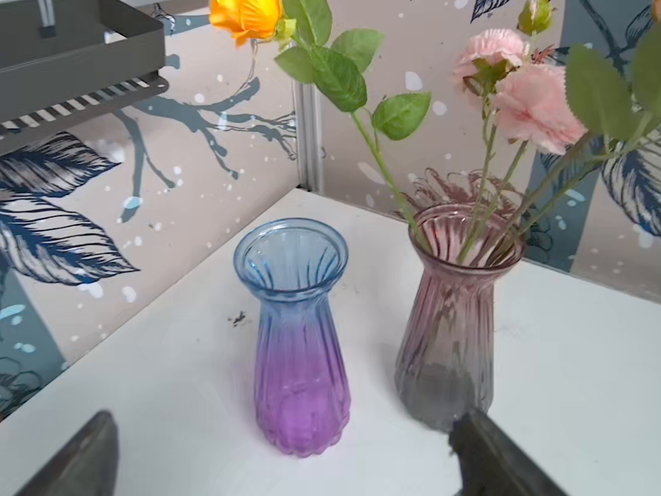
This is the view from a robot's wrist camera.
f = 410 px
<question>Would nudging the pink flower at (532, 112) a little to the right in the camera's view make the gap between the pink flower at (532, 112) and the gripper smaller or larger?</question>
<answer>larger</answer>
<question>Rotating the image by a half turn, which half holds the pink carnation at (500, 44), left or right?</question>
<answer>left</answer>
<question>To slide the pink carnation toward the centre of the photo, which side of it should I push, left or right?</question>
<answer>right</answer>
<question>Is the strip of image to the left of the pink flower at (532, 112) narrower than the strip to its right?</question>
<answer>no</answer>
